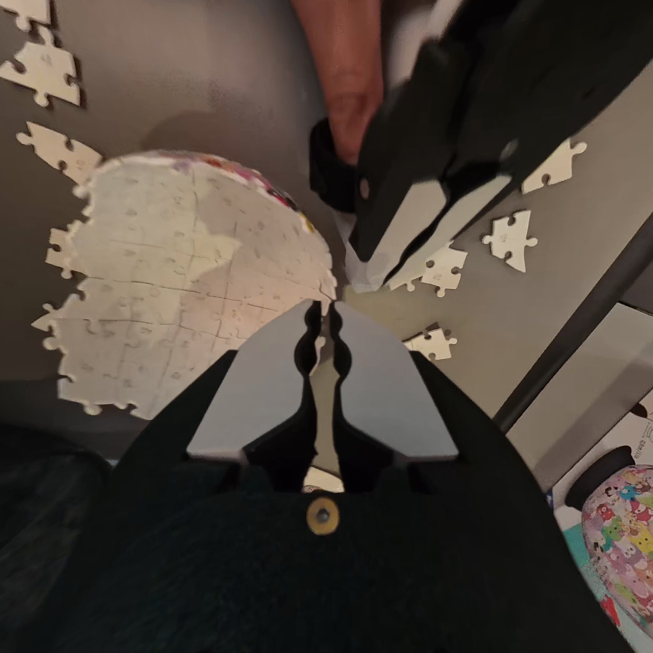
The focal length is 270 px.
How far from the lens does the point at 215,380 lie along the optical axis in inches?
3.22

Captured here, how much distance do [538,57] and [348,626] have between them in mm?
116

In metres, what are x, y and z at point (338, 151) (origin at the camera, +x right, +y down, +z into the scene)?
(0.005, -0.069, 0.108)

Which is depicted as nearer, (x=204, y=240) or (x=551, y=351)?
(x=204, y=240)

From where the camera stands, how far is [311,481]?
286 millimetres

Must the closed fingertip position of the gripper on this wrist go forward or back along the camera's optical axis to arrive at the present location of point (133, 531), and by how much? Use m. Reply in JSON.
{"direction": "back", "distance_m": 0.093}

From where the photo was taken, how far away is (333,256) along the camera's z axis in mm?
193

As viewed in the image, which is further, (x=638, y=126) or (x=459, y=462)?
(x=638, y=126)

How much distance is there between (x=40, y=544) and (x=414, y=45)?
389 millimetres

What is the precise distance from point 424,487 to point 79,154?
24.6 centimetres

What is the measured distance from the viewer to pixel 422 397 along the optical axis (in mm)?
77

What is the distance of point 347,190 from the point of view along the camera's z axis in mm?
111

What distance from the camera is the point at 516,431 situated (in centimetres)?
25.8

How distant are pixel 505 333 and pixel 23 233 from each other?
359 millimetres

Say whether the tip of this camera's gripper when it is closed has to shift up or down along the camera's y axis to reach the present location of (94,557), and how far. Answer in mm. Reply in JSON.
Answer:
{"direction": "down", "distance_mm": 50}

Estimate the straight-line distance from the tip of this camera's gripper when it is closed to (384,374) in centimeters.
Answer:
6.6

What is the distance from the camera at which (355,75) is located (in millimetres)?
91

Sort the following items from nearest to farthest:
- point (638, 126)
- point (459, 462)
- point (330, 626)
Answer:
point (330, 626) < point (459, 462) < point (638, 126)

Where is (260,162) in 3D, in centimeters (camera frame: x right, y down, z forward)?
(-4.2, -10.2, 17.1)

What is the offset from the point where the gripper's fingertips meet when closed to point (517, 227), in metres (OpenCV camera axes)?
(0.128, -0.056, 0.040)

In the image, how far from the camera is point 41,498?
0.770ft

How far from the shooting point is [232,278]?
7.33 inches

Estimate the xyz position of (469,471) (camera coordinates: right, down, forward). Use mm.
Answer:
(31, 32, 60)

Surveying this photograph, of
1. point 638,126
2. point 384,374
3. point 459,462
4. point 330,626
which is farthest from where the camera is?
point 638,126

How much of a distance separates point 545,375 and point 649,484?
0.372ft

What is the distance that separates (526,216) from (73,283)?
0.32 m

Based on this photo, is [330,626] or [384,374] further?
[384,374]
